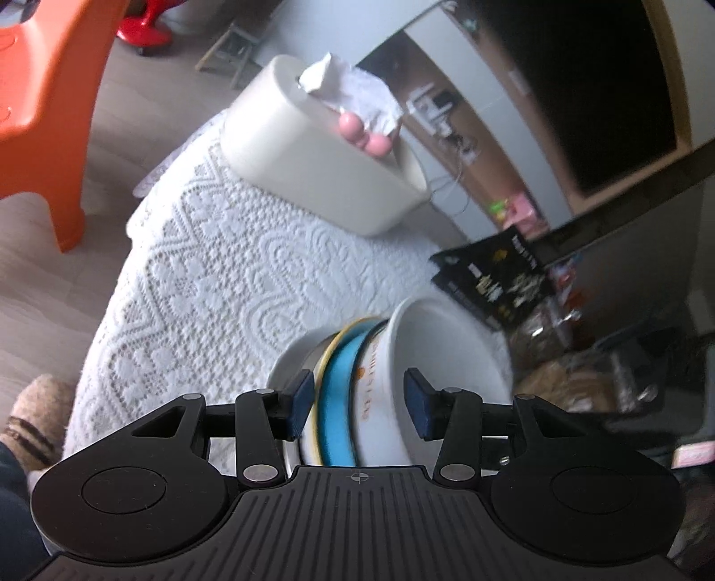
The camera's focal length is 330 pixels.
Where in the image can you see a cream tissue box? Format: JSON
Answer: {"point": [322, 170]}
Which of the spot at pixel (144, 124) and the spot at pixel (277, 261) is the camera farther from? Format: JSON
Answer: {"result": "spot at pixel (144, 124)"}
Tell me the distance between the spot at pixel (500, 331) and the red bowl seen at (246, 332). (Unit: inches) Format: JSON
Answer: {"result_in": null}
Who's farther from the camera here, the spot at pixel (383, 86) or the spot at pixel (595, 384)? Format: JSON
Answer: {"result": "spot at pixel (595, 384)"}
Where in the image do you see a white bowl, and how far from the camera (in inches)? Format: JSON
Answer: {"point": [443, 353], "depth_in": 7.1}
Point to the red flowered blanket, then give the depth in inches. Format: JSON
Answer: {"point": null, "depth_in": null}
